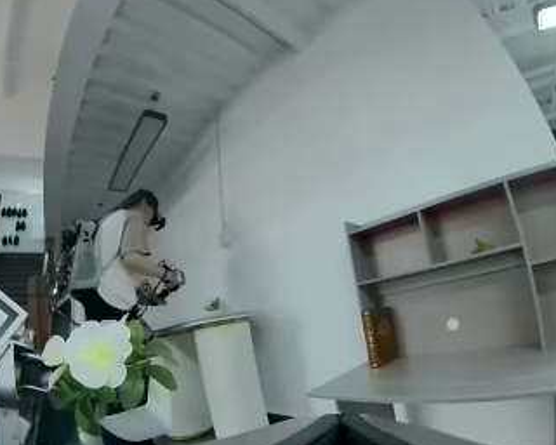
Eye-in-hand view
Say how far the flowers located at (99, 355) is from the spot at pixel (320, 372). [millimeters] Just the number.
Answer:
1244
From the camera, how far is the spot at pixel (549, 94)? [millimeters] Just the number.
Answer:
1018
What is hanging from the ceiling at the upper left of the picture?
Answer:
It is a long rectangular light fixture.
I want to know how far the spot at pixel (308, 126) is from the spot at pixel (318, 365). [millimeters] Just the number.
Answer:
1335
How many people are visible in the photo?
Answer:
One person
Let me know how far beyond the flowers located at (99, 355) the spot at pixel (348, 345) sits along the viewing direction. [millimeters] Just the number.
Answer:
911
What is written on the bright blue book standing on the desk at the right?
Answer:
The book-like object standing on the desk is brown and gold, not bright blue.
